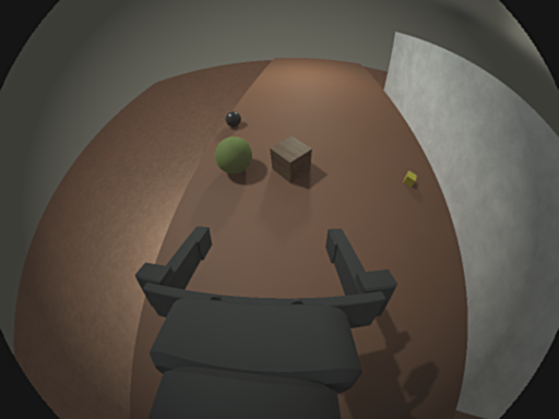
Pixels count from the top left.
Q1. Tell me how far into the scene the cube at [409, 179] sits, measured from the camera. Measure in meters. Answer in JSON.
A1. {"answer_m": 0.291}

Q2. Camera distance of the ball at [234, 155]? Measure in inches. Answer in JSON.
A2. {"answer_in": 11.3}

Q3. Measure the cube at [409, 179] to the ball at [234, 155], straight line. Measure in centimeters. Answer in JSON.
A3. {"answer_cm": 31.7}

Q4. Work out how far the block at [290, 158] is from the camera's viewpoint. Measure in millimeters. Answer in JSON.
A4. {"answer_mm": 281}

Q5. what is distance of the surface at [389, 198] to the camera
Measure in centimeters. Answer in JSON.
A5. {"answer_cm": 29.0}

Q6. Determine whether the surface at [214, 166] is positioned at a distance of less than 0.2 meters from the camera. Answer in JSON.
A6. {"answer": false}

